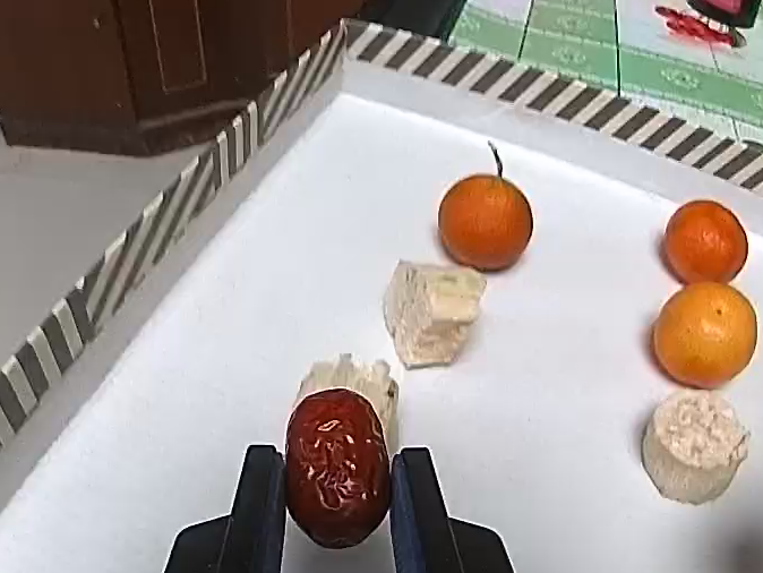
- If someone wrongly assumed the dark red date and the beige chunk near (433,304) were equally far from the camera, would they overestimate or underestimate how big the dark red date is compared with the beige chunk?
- Overestimate.
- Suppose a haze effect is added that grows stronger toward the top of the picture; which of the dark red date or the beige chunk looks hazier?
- The beige chunk.
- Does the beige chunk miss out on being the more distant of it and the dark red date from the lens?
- No.
